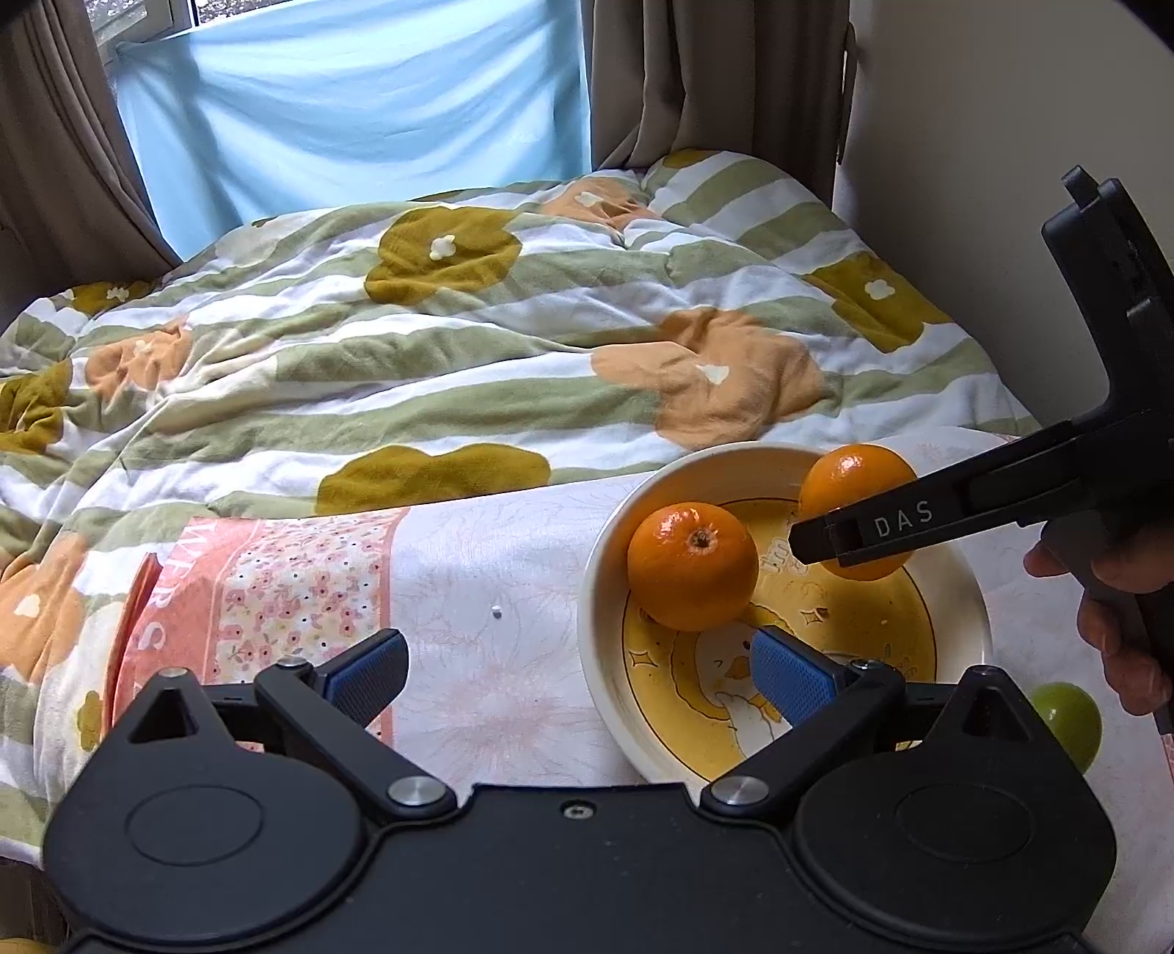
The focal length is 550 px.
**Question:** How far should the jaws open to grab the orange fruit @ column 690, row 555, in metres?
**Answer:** 0.057m

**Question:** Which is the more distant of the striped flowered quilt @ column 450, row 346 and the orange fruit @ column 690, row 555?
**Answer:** the striped flowered quilt

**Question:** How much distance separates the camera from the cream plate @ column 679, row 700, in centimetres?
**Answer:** 22.8cm

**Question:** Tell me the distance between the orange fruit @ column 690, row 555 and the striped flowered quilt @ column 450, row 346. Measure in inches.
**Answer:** 21.6in

